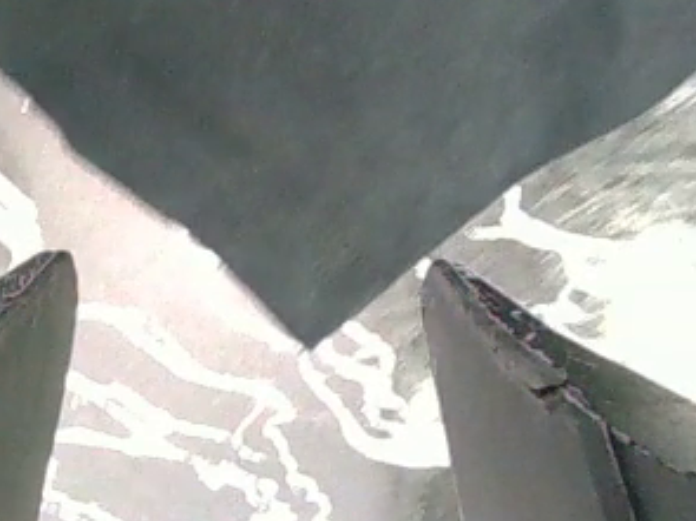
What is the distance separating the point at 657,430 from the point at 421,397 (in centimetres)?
13.6

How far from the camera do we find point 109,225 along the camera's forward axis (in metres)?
0.19

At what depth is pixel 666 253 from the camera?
0.636 ft

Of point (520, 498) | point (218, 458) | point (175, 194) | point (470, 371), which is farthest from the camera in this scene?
point (218, 458)

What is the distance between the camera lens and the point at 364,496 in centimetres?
24.2

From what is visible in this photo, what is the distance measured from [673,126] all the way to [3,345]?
0.417ft

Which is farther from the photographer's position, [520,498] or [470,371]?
[470,371]

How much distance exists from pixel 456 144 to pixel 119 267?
76mm

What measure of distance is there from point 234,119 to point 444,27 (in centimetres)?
4.3

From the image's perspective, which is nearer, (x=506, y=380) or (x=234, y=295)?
(x=506, y=380)

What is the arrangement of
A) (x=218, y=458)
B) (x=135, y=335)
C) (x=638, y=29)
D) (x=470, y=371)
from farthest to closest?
(x=218, y=458) > (x=135, y=335) > (x=638, y=29) > (x=470, y=371)

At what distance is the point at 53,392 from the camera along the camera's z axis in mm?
136

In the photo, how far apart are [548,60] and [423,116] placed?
0.081ft

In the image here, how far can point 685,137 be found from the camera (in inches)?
6.98

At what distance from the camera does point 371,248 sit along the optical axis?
191 mm

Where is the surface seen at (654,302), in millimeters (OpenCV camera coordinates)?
(64, 8, 202)

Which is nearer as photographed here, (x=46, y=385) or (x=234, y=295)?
(x=46, y=385)

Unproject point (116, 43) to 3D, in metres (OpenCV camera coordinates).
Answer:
(-0.042, -0.040, 0.163)

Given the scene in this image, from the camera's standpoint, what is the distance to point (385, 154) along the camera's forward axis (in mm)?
178

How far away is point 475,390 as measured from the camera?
0.12m

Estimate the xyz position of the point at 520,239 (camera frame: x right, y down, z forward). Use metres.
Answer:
(0.035, -0.005, 0.192)

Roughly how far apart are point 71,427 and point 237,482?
4.4cm

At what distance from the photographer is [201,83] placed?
168 millimetres
